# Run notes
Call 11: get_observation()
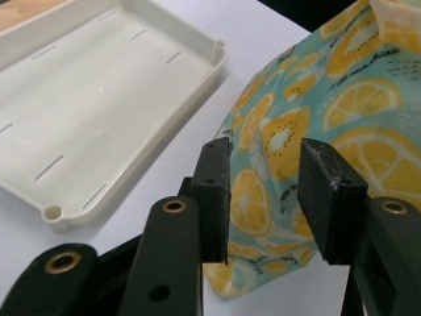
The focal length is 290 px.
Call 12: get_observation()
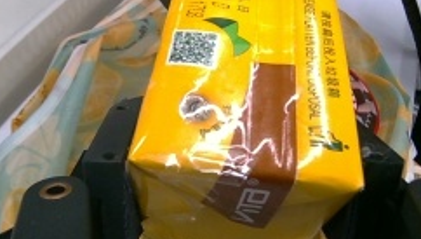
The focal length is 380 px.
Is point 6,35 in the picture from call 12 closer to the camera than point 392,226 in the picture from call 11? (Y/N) N
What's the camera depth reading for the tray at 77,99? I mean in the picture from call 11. approx. 35.6 cm
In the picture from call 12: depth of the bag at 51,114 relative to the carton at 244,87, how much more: approx. 8.8 cm
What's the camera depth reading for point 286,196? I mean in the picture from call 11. approx. 15.9 cm
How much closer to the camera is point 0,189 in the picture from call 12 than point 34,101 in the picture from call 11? 19.0 cm
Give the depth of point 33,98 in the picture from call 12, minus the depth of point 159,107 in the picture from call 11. -18.5 cm
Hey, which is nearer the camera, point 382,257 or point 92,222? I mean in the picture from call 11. point 382,257
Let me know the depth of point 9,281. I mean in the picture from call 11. approx. 25.6 cm
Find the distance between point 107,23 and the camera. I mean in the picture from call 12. approx. 24.7 cm
